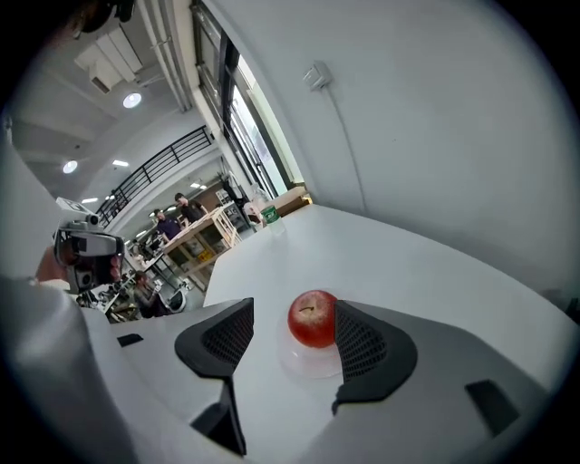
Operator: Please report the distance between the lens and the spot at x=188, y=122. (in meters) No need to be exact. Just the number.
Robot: 2.9
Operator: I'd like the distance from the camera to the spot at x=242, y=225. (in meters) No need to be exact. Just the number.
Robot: 3.1
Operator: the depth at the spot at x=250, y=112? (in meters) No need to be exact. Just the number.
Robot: 1.2
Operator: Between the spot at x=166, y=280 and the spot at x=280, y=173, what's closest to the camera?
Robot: spot at x=280, y=173
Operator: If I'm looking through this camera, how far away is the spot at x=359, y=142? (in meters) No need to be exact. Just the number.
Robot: 0.4
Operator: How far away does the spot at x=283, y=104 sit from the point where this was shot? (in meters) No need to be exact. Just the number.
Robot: 0.5
